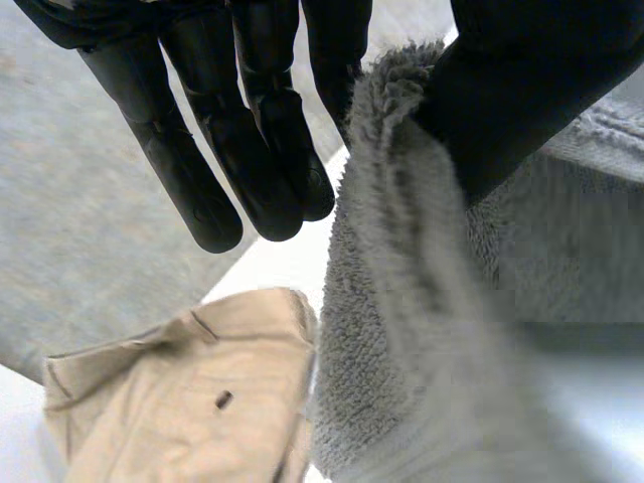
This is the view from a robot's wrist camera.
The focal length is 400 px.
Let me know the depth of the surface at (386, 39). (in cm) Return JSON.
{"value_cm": 70.4}
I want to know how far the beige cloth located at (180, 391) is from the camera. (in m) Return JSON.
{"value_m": 0.369}
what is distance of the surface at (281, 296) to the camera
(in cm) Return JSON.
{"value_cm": 35.6}
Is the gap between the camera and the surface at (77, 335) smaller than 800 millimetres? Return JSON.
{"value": true}
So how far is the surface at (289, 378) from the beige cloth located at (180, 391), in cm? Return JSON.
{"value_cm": 12.4}
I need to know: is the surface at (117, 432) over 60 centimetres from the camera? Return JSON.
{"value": false}
